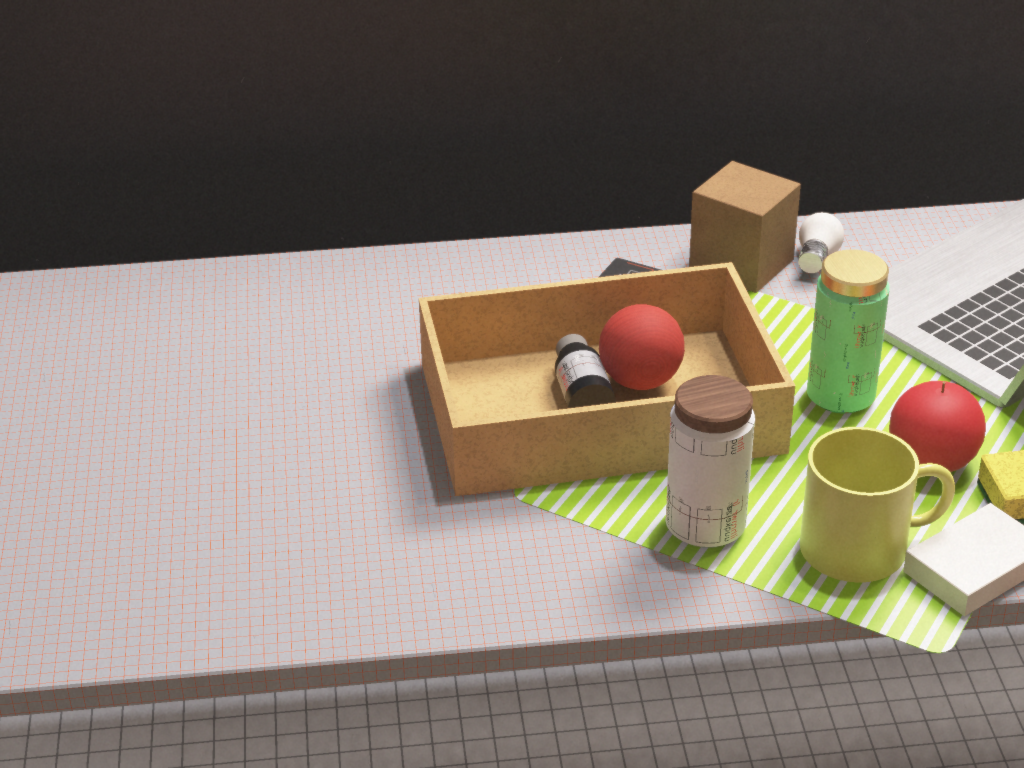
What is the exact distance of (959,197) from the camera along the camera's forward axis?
2252 millimetres

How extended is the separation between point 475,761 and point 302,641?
84.6cm

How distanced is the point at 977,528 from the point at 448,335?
1.704 feet

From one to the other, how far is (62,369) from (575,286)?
493mm

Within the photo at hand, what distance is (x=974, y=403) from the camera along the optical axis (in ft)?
5.38

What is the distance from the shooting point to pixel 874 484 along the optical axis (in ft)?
5.25

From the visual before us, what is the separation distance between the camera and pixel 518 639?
59.48 inches

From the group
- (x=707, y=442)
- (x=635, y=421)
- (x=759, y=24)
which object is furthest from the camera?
(x=759, y=24)

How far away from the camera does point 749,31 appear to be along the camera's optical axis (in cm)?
209.1

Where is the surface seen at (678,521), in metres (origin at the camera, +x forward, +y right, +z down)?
(1.585, 0.138, 0.114)

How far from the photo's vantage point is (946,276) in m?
1.90

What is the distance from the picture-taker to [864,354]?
66.77 inches

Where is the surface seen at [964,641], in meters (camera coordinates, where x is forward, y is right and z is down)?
(2.465, 0.585, 0.333)

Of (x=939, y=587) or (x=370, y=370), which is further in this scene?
(x=370, y=370)

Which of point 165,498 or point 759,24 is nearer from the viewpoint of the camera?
point 165,498

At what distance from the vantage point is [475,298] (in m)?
1.77

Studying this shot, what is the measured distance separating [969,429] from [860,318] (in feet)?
0.45

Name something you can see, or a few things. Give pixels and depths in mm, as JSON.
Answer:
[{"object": "bulb", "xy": [819, 240], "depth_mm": 1914}, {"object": "jar", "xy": [848, 331], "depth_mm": 1679}]
